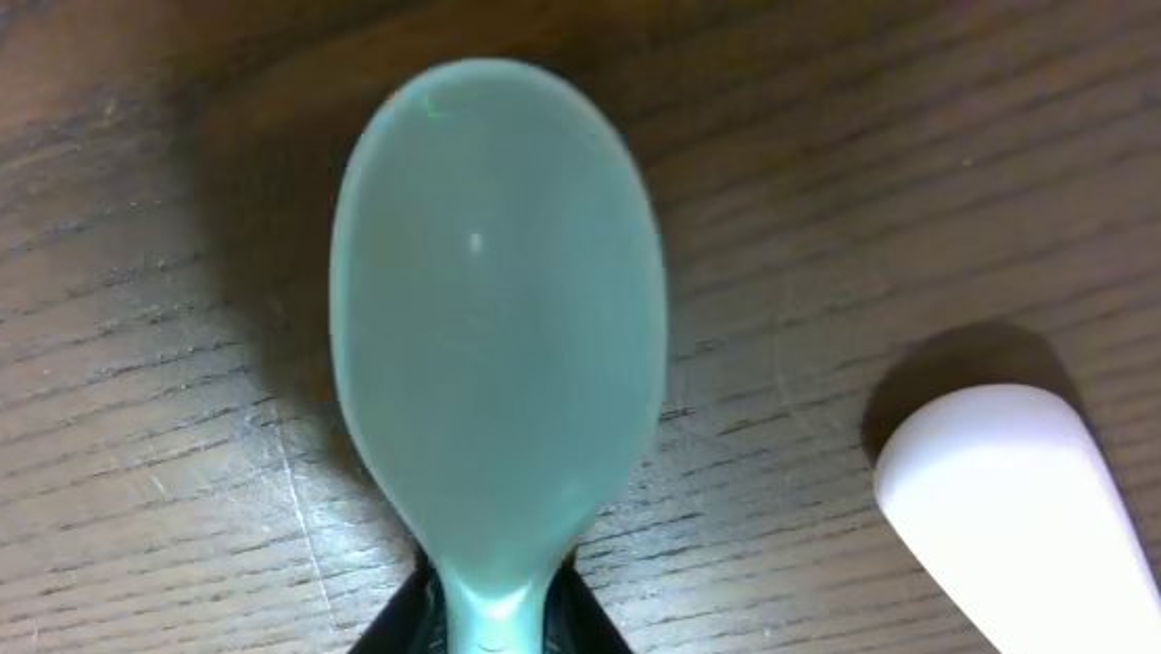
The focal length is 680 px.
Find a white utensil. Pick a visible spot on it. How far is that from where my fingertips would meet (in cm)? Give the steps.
Where the fingertips would meet: pixel (487, 623), depth ≈ 9.5 cm
White utensil: pixel (997, 502), depth ≈ 7.3 cm
Ahead = object depth - fingertip depth = 7.3 - 9.5 = -2.2 cm
Right of the fingertips ≈ 5.6 cm
Down from the fingertips ≈ -2.1 cm
Total distance = sqrt(ahead^2 + right^2 + down^2) = sqrt((-2.2)^2 + 5.6^2 + (-2.1)^2) = 6.4 cm
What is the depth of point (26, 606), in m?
0.10
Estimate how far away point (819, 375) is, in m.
0.08
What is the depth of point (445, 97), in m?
0.06
